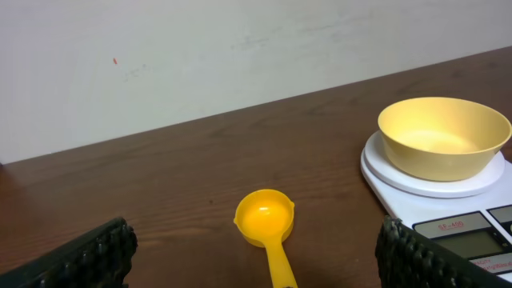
**Could you work out how far sideways the hand has to go to line up with the white scale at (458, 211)? [centimeters] No need to be exact.**
right 19 cm

**Lateral offset direction of the pale yellow bowl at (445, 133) relative to the TCP: left or right?**
right

**Along the approach direction, how far must the gripper still advance to reach the white scale? [centimeters] No need to be exact.**
roughly 13 cm

**Would the yellow plastic scoop remain out ahead of the end effector after it moves 20 cm forward?**
no

**How far ahead along the tool axis is the pale yellow bowl from the TCP? [centimeters] No need to be exact.**
roughly 22 cm

